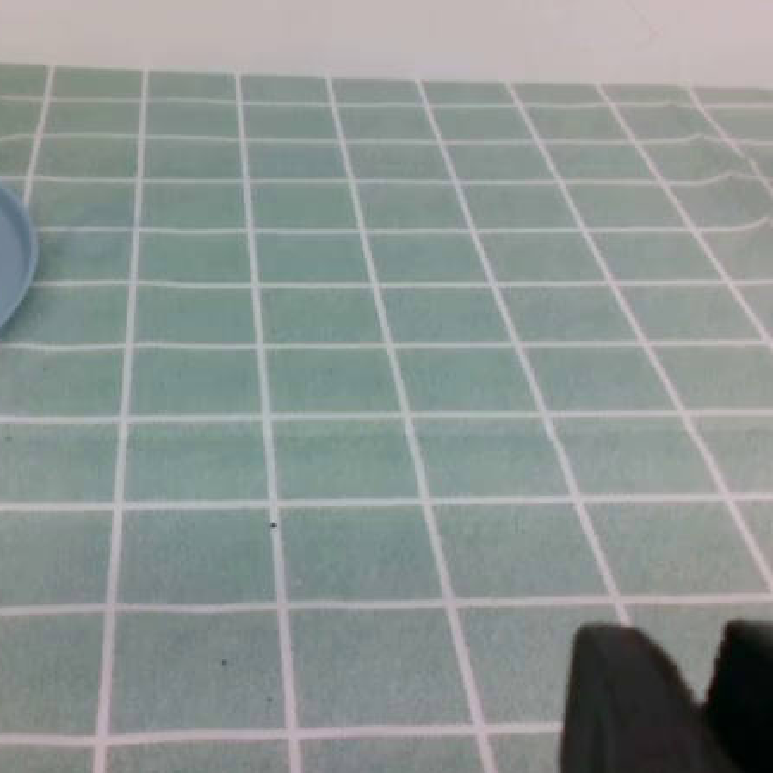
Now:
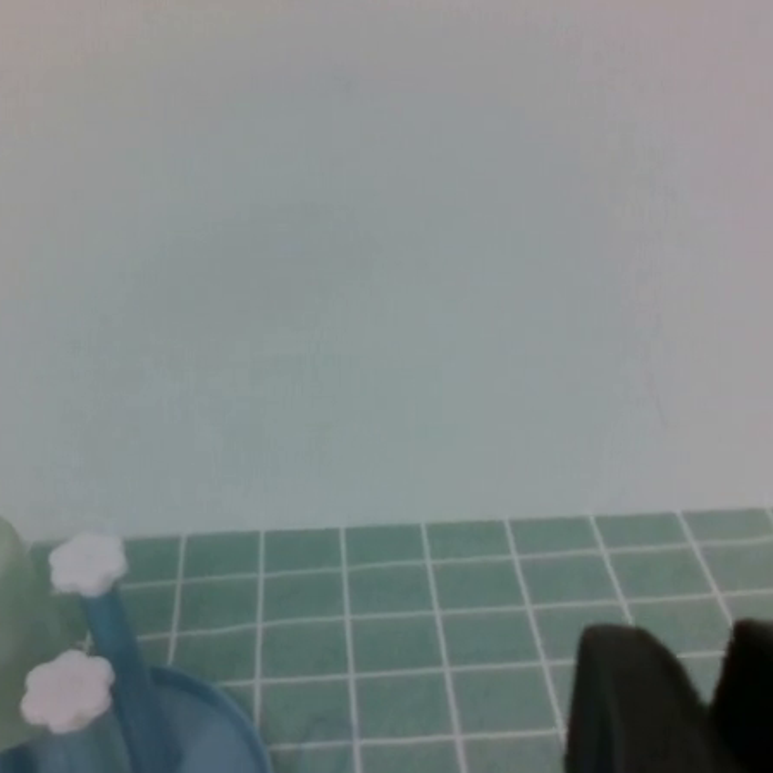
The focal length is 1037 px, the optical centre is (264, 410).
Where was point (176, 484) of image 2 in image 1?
out of view
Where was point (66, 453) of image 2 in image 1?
out of view
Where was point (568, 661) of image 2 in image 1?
[383, 182]
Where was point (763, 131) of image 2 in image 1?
out of view
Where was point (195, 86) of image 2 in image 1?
out of view
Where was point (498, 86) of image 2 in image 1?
out of view
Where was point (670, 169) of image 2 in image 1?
out of view
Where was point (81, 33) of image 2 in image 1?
out of view
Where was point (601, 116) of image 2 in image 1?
out of view
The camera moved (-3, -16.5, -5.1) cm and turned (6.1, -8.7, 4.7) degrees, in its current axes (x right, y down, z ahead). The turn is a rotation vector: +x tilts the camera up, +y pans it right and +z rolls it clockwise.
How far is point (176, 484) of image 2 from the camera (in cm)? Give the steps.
In image 1: out of view, so can't triangulate
Depth by eye ~ 55.9 cm
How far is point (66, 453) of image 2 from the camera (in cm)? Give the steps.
In image 1: out of view, so can't triangulate
Depth by eye ~ 54.9 cm
